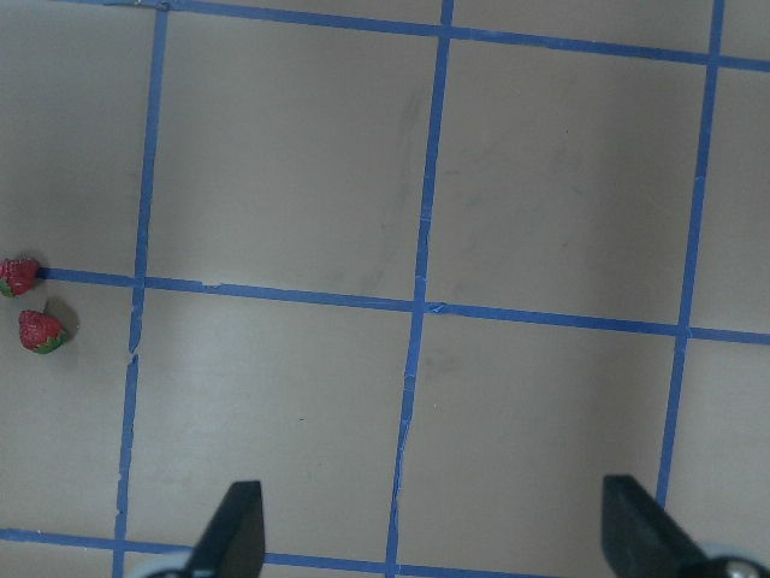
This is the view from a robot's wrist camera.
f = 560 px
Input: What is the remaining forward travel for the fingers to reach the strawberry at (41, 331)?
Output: 29.3 cm
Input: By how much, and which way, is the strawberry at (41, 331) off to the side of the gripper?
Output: left by 29.8 cm
